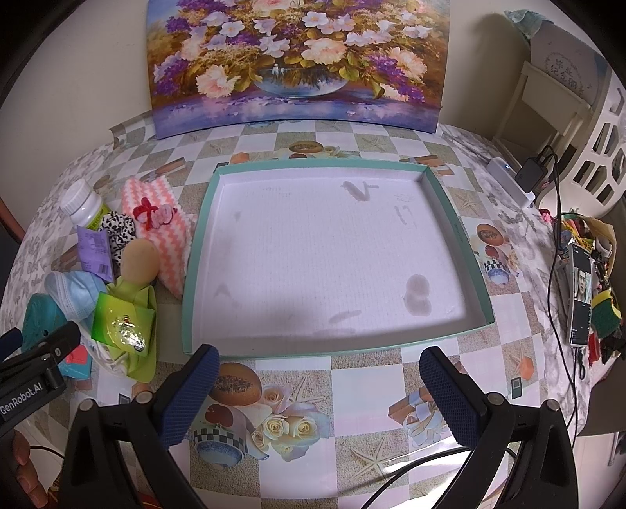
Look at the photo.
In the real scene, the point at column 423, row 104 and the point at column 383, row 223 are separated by 32 cm, point to point.
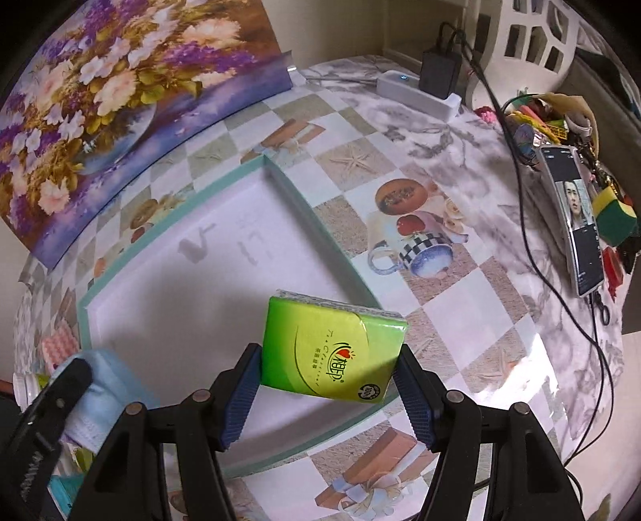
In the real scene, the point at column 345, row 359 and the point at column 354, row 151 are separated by 22 cm, point to point.
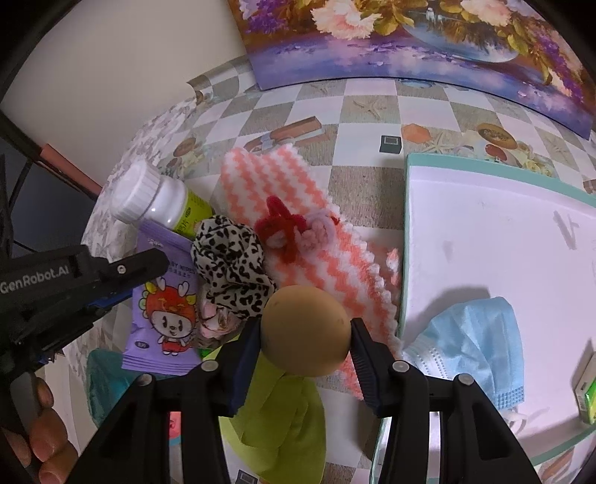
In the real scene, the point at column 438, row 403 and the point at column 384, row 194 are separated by 16 cm, point to point.
